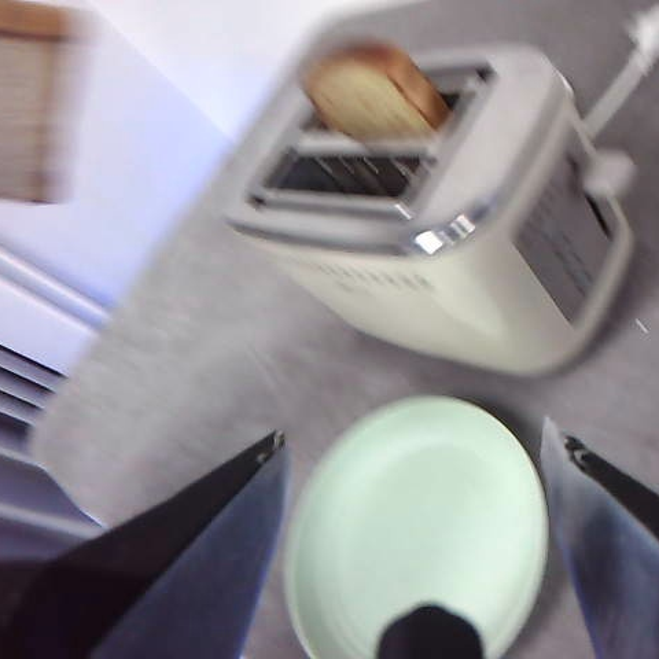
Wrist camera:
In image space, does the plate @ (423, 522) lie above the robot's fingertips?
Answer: No
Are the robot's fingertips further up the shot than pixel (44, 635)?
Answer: Yes
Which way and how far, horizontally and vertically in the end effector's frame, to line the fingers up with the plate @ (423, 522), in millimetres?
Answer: 3 mm to the right / 207 mm down
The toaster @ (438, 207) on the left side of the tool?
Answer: No
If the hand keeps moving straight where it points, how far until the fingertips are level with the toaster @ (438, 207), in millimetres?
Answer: 218 mm
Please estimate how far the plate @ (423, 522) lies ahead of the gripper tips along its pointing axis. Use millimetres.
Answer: 234 mm
